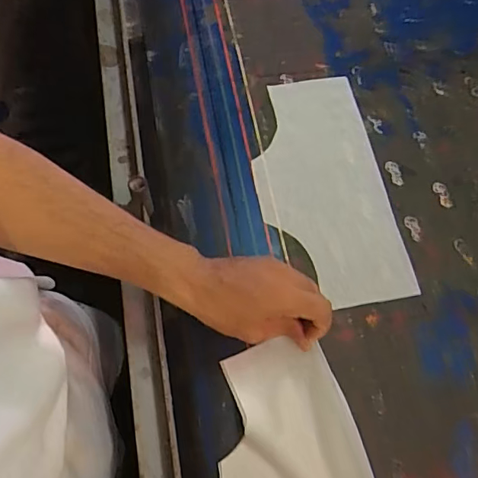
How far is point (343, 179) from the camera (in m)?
0.570
